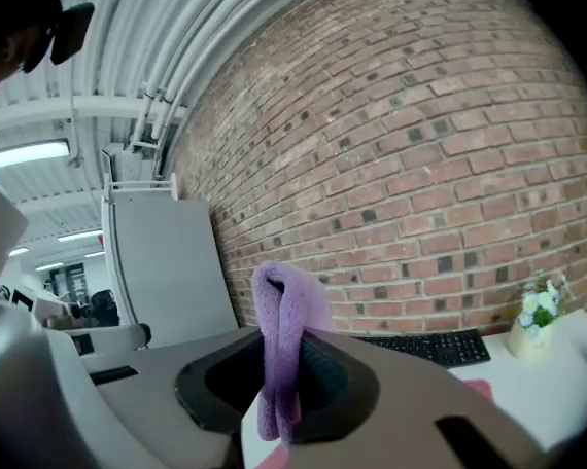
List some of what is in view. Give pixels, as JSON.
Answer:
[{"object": "flowers", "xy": [537, 304]}]

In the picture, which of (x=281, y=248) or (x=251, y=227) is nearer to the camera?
(x=281, y=248)

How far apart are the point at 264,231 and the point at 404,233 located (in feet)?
1.715

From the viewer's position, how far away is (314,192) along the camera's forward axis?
1.719 ft

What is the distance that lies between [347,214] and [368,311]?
320 millimetres

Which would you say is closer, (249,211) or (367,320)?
(367,320)

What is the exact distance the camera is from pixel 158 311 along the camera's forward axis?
486mm

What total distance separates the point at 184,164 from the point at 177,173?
237mm

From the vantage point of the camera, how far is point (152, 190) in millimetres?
1048

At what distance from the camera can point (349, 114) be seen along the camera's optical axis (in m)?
0.423

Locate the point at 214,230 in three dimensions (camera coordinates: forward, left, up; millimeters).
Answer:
(931, 506, 29)

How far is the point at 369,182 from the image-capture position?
424 mm

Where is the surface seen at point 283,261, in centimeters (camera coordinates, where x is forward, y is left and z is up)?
(63.3, 4.0, -11.3)

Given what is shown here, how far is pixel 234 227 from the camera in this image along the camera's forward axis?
0.801 m

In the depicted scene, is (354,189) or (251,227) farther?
(251,227)

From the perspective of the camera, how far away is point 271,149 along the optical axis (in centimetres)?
60.7

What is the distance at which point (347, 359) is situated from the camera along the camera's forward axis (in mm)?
58

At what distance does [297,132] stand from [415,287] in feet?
2.110
